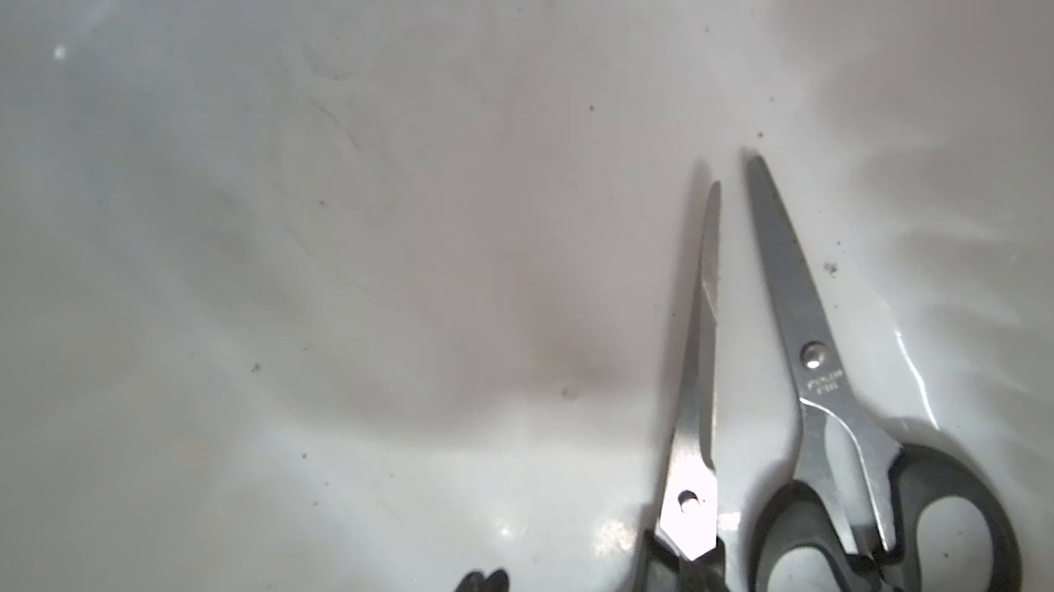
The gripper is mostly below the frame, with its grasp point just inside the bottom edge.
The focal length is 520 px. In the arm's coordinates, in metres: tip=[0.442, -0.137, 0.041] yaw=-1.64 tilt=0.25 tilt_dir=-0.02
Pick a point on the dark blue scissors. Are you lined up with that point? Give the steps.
Dark blue scissors: pixel (908, 474)
Where the gripper would land: (597, 506)
Offset right in the image ≈ 0.067 m
Offset up in the image ≈ 0.010 m
Image right, in the arm's axes = (cos(yaw), sin(yaw)) = (cos(-1.64), sin(-1.64)) = (-0.069, -0.998)
Image up, in the arm's axes = (-sin(yaw), cos(yaw)) = (0.998, -0.069)
Move = offset right × image right + offset up × image up = 0.067 × (-0.069, -0.998) + 0.010 × (0.998, -0.069) = (0.005, -0.068) m
New position = tip + move = (0.442, -0.137) + (0.005, -0.068) = (0.447, -0.205) m
Distance to move = √(0.005² + (-0.068)²) = 0.068 m
Lined up (within 0.02 m)? 0.068 ≥ 0.02, so no
